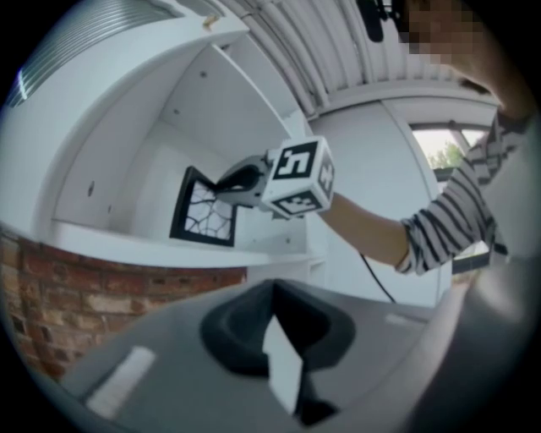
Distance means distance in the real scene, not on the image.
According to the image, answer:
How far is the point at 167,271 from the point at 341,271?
0.931 m

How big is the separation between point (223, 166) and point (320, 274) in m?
0.603

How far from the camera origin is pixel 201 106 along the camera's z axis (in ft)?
0.722

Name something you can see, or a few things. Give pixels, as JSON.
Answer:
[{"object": "shelf board", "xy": [153, 248]}]

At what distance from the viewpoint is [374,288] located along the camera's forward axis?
61.8 cm

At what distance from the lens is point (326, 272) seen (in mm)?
534

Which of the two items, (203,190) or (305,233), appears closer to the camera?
(203,190)

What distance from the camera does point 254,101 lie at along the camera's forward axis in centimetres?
21.9

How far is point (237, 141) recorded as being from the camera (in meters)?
0.337

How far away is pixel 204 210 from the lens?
0.205 m

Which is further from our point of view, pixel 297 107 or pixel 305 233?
pixel 297 107

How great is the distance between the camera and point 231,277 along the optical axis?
46.8cm

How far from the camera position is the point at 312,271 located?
0.558 meters

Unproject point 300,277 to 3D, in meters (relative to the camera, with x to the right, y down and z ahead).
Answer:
(0.079, 0.168, 0.325)

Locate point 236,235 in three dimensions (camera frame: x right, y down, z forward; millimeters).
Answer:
(-122, 65, 428)

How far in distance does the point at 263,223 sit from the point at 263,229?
0.020m

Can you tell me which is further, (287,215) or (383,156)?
(383,156)

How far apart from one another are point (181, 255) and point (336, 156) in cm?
124.3
